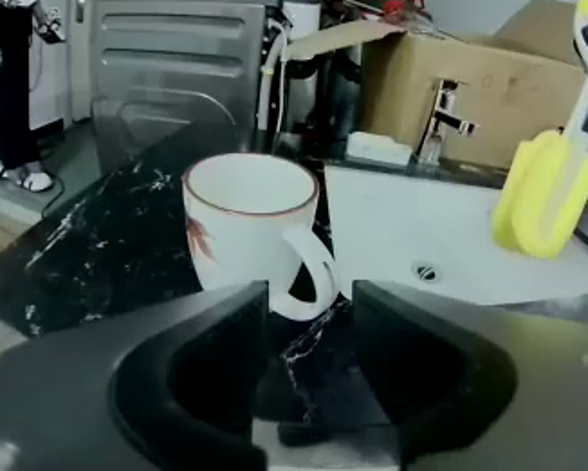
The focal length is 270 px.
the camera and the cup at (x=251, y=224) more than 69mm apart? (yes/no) yes
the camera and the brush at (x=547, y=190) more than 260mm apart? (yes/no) no
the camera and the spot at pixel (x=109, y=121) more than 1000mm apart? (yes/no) no
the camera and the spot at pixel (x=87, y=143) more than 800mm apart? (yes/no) yes
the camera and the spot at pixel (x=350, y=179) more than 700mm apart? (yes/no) no
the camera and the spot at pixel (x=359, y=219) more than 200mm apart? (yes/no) yes
